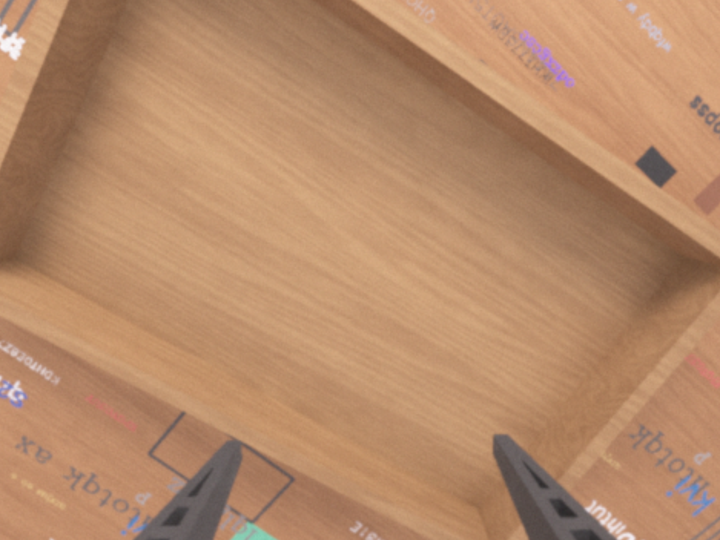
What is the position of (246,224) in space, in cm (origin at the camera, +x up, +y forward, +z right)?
(1.9, 17.6, -4.9)

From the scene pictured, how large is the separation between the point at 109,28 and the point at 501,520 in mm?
266

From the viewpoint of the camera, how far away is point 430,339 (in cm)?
18.8

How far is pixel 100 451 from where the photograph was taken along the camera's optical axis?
0.204 meters

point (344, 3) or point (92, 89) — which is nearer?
point (344, 3)

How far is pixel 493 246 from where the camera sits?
0.178 metres

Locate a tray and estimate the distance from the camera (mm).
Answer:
(333,240), 177 mm

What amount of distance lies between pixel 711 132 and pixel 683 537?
0.208 meters

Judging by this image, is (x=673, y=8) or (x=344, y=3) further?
(x=673, y=8)

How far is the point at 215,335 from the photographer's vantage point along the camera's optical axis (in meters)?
0.187

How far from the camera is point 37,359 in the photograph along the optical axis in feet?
0.633

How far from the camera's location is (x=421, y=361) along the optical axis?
191 millimetres

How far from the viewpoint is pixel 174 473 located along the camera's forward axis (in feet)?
0.680

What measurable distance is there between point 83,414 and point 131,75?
0.520ft

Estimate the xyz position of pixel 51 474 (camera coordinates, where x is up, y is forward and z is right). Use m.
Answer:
(-0.104, 0.207, -0.156)

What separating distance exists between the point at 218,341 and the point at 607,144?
19.0 cm

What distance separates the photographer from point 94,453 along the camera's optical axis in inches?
8.05

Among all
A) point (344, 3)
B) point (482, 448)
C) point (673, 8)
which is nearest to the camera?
point (344, 3)
